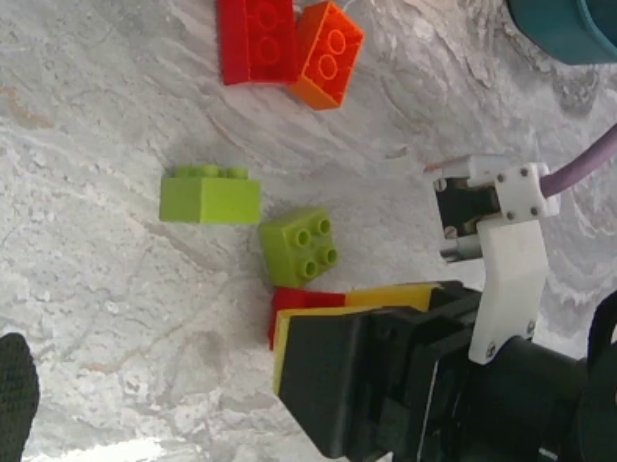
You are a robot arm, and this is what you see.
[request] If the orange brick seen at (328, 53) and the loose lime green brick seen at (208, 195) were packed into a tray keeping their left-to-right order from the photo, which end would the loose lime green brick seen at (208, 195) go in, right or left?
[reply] left
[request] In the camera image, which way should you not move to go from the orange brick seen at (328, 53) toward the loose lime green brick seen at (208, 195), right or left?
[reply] right
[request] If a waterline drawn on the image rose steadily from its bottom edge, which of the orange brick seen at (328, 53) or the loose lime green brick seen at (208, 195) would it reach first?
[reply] the loose lime green brick
